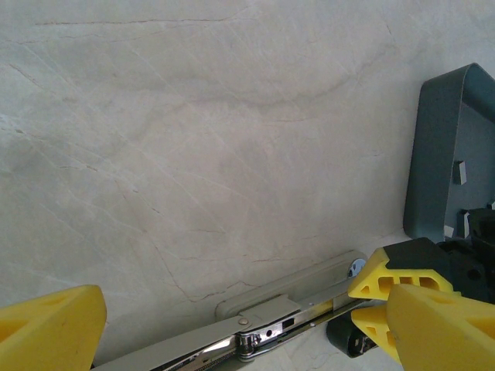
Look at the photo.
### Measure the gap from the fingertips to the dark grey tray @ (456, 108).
Looks like 293 mm.

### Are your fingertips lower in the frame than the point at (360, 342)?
No.

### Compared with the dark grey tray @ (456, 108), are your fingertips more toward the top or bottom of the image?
The fingertips are closer to the bottom edge than the dark grey tray @ (456, 108).

